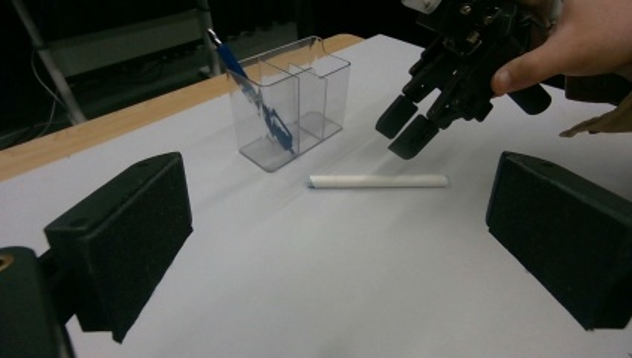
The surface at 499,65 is 138 mm above the table.
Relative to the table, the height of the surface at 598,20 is 170 mm.
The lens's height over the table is 233 mm.
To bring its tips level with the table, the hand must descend 156 mm.
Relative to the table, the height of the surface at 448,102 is 109 mm.
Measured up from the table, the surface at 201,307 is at 0 mm.
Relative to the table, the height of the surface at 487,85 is 125 mm.
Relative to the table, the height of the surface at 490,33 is 155 mm.
